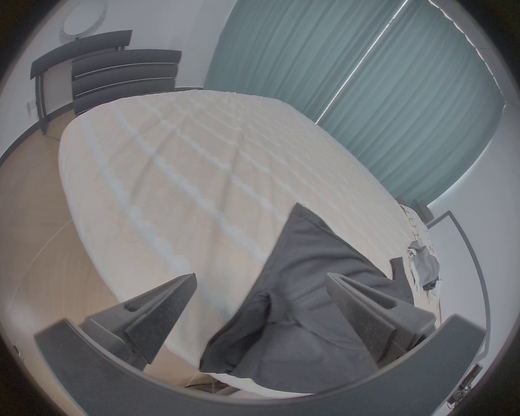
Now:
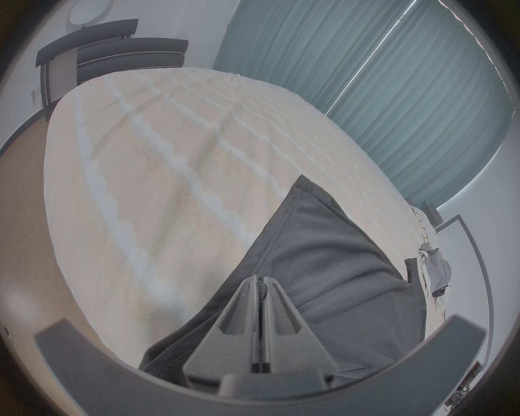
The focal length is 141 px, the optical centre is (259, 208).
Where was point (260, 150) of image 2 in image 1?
[263, 184]
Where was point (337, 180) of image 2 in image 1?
[326, 199]
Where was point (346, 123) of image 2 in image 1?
[337, 129]
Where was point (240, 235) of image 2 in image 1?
[257, 256]
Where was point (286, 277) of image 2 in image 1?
[288, 281]
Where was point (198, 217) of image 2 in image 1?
[229, 246]
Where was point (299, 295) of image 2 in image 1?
[297, 292]
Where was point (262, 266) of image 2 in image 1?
[273, 276]
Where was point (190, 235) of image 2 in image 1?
[226, 260]
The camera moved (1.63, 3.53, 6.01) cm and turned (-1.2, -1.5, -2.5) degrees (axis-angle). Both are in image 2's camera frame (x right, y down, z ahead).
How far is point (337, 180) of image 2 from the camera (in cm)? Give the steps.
Same point in image 1: (326, 199)
Lens distortion: too large to triangulate
Estimated depth ~ 27.2 cm
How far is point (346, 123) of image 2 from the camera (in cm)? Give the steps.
Same point in image 1: (337, 129)
Lens distortion: too large to triangulate
Estimated depth ~ 114.3 cm
